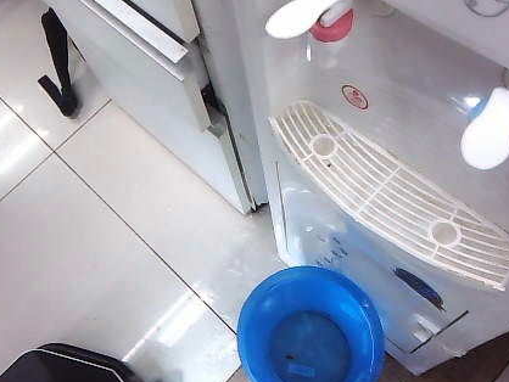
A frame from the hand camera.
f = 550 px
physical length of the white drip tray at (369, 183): 224 millimetres
